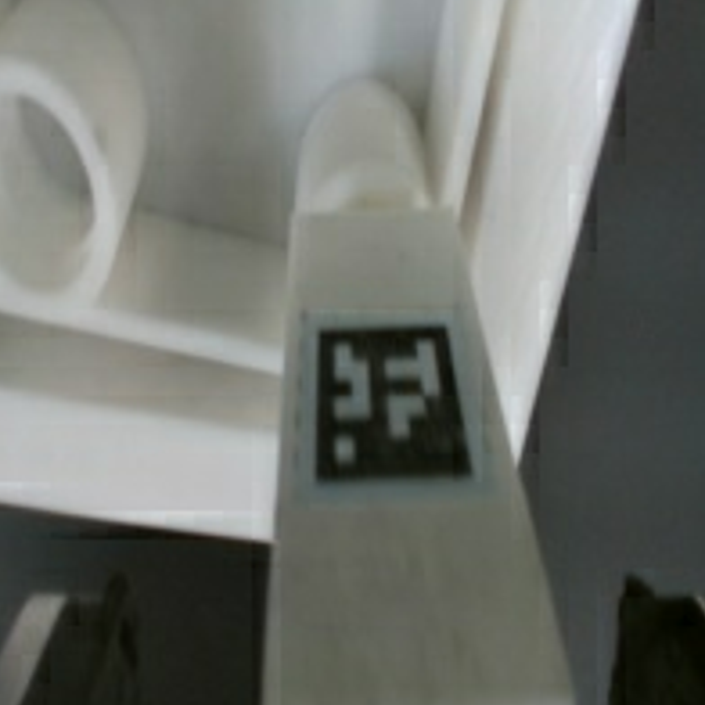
1. farther from camera: the tagged leg located at <386, 386> or the point at <5, 185>?
Options: the point at <5, 185> | the tagged leg located at <386, 386>
the point at <5, 185>
2. farther from camera: the point at <523, 95> or the point at <156, 588>?
Options: the point at <523, 95> | the point at <156, 588>
the point at <156, 588>
3. farther from camera: the point at <498, 645> or the point at <386, 59>?
Options: the point at <498, 645> | the point at <386, 59>
the point at <386, 59>
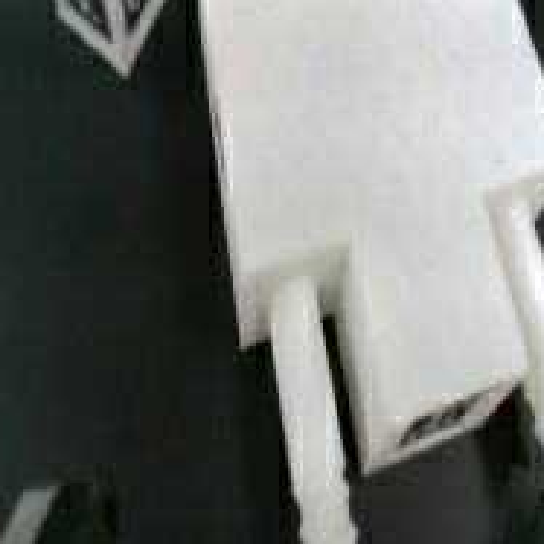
4. farther from camera: the black bench located at <42, 272> or the point at <277, 350>?
Options: the black bench located at <42, 272> | the point at <277, 350>
the black bench located at <42, 272>
5. farther from camera: the white tagged cube located at <114, 4> or the point at <420, 437>?
Options: the point at <420, 437> | the white tagged cube located at <114, 4>
the white tagged cube located at <114, 4>
6. farther from camera: the point at <542, 423> or the point at <109, 222>?
Options: the point at <542, 423> | the point at <109, 222>
the point at <109, 222>
